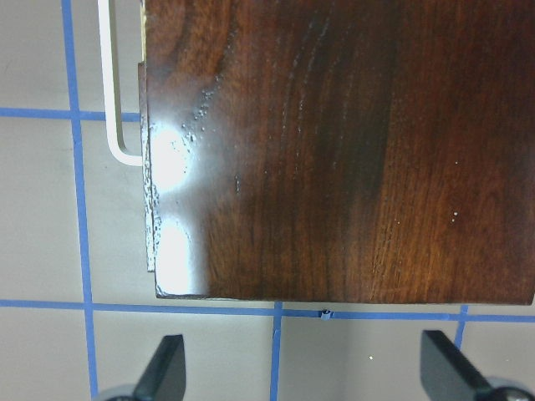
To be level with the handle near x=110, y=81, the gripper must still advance 0.13 m.
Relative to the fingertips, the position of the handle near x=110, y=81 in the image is higher.
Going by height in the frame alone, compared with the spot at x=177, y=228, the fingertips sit lower.
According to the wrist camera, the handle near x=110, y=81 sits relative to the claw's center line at 0.13 m up.
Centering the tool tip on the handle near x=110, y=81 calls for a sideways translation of 0.13 m to the left.
